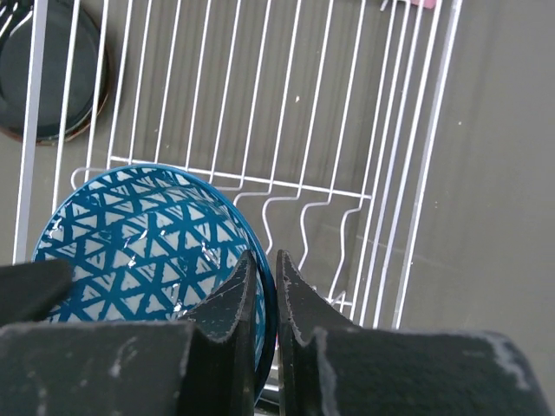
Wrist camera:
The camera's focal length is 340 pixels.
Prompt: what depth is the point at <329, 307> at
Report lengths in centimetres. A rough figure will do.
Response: Somewhere near 9 cm.

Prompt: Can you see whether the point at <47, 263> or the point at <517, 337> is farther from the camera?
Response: Looks like the point at <517, 337>.

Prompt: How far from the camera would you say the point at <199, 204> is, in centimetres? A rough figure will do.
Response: The point at <199, 204> sits about 17 cm away.

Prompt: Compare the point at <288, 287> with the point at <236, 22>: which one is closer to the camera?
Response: The closer one is the point at <288, 287>.

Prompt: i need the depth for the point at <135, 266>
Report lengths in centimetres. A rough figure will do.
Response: It's roughly 18 cm from the lens.

